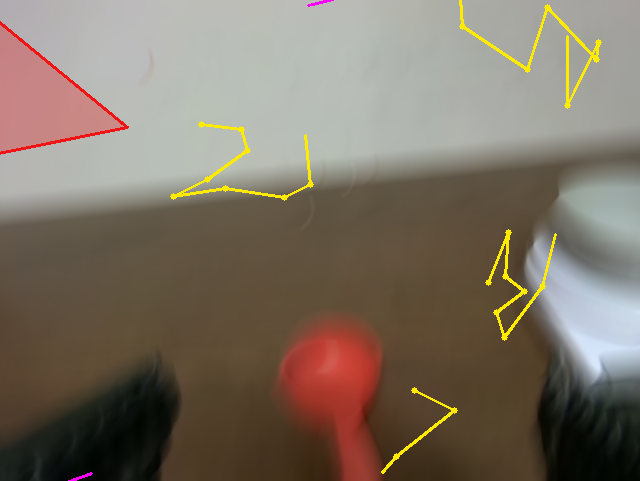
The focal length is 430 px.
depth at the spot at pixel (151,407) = 94 mm
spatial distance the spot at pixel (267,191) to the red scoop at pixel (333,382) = 351 mm
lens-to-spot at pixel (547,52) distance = 526 mm
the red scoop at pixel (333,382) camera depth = 294 mm
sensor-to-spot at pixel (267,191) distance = 595 mm
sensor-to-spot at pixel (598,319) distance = 277 mm
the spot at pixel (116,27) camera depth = 526 mm
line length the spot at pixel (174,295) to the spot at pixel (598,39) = 586 mm
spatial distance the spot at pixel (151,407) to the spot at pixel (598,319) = 290 mm
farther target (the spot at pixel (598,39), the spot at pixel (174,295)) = The spot at pixel (598,39)
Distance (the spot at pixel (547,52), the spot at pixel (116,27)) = 527 mm
